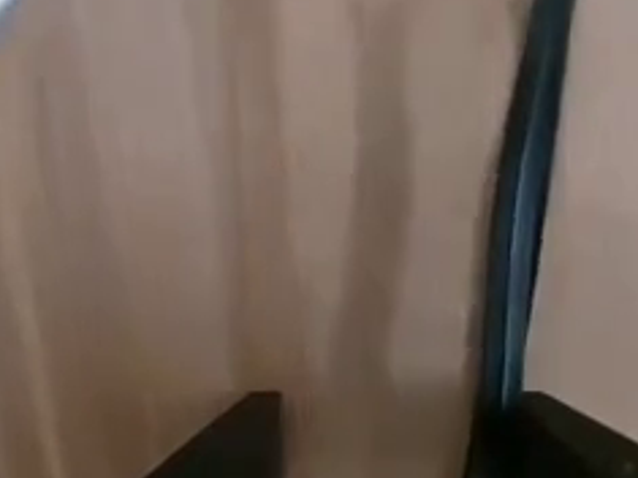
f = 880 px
> I want to know how far the thin dark strip at pixel column 506, row 300 is from the camera. Use cm.
about 10.8cm
> What distance is the spot at column 332, row 435 from the camera at, in cm?
about 10.8cm
> distance camera the spot at column 373, row 302
Use cm.
about 10.8cm
> What's the distance to the spot at column 310, row 215 from the camera position, in cm?
about 10.9cm
> Could you estimate how far the spot at column 384, row 463 is from the camera, in cm?
about 10.8cm
> What distance separates the spot at column 310, row 215 from the thin dark strip at pixel column 506, row 300, in cm?
about 2.6cm
